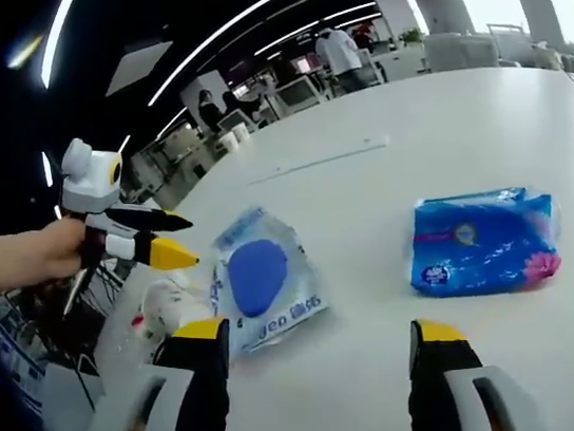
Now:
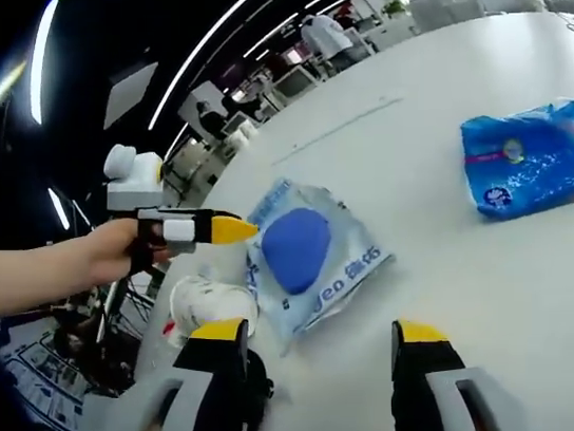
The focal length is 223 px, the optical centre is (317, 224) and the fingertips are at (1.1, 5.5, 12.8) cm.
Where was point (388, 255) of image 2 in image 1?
[325, 307]
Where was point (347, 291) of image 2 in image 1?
[287, 328]
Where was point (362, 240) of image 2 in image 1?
[309, 286]
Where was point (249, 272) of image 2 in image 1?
[214, 286]
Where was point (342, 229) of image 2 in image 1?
[296, 272]
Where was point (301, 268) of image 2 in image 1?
[256, 296]
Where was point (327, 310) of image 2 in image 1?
[269, 339]
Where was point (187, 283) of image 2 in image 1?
[159, 286]
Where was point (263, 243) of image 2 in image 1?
[230, 262]
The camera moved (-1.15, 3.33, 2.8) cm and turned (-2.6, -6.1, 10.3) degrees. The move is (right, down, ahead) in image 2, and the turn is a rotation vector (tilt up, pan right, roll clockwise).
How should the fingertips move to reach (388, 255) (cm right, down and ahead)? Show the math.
Match in image 1: (325, 307)
Lens distortion: too large to triangulate
Estimated depth ~ 14.1 cm
Right of the camera ~ 4.7 cm
Down from the camera ~ 2.0 cm
From the fingertips = (right, down, depth) - fingertips = (4.7, 2.0, 14.1) - (1.1, 5.5, 12.8) = (3.6, -3.5, 1.3) cm
Would closing now pinch that exact spot? no
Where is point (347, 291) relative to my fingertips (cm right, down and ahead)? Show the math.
Match in image 1: (287, 328)
Lens distortion: too large to triangulate
Estimated depth ~ 14.2 cm
Right of the camera ~ 2.0 cm
Down from the camera ~ 4.4 cm
From the fingertips = (right, down, depth) - fingertips = (2.0, 4.4, 14.2) - (1.1, 5.5, 12.8) = (0.9, -1.1, 1.4) cm
Would closing now pinch that exact spot? maybe
